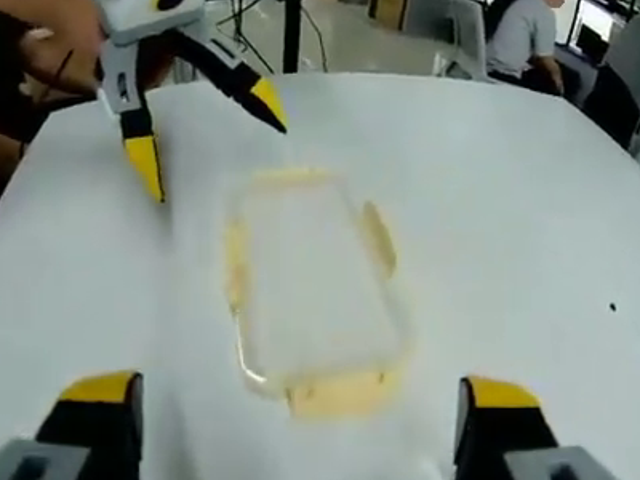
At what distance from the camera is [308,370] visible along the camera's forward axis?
187mm

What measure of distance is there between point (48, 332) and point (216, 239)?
0.484 feet

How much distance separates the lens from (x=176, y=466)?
0.138 metres

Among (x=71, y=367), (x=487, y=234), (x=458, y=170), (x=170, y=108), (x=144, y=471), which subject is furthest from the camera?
(x=170, y=108)

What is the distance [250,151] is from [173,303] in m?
0.184

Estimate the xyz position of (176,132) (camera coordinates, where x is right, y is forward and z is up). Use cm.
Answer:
(-16.2, 34.4, 12.2)

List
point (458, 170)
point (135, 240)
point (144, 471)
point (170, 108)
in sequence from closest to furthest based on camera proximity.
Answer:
1. point (144, 471)
2. point (135, 240)
3. point (458, 170)
4. point (170, 108)

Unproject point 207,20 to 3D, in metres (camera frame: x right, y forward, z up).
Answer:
(-0.095, 0.233, 0.189)

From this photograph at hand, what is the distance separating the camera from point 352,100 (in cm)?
44.3

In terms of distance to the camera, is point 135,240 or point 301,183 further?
point 301,183

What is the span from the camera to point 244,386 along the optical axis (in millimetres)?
176

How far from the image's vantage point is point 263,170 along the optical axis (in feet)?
1.015

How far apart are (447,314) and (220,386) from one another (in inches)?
6.22

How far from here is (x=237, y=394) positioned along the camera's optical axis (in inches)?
6.79

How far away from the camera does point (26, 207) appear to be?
23.9 cm

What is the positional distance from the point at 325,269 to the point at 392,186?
0.124 meters

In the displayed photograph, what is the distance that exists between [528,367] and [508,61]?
5.021ft

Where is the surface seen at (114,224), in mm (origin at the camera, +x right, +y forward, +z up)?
(-170, 242, 10)

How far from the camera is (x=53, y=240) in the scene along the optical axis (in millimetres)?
220

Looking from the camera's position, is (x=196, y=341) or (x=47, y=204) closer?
(x=196, y=341)

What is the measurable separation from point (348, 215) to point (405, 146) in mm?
147

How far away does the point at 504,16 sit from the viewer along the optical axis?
1112mm

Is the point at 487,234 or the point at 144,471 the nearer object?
the point at 144,471
